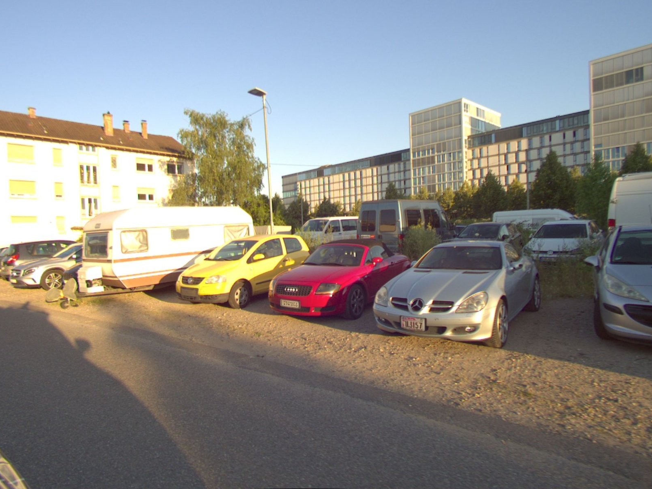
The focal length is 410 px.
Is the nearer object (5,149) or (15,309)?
(15,309)

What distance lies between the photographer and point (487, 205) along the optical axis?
6848cm

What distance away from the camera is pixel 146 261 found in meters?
10.3

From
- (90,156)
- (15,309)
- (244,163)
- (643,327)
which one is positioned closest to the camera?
(643,327)

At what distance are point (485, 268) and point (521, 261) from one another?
113cm

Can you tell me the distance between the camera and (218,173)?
33.2 m

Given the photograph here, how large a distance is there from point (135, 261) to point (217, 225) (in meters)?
2.71

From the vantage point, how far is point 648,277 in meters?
5.06

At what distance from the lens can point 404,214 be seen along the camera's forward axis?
45.5ft

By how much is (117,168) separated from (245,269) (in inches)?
1318

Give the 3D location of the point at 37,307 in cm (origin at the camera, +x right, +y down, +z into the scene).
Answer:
(-724, 155, 986)

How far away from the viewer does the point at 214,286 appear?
831cm

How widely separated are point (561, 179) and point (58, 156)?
208 ft

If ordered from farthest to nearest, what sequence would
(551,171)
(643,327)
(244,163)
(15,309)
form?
(551,171) > (244,163) > (15,309) > (643,327)

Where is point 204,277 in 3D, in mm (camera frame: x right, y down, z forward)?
(-2564, 673, 8423)

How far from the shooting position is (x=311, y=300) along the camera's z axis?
689 centimetres

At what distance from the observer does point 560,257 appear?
1172cm

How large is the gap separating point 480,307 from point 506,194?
70.9 metres

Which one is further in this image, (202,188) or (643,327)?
(202,188)

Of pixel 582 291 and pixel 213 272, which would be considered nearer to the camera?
pixel 213 272

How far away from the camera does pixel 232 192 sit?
31827 millimetres

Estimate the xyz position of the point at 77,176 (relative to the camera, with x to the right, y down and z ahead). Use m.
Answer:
(-21.27, -5.63, 33.70)

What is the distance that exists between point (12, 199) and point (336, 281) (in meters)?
34.4
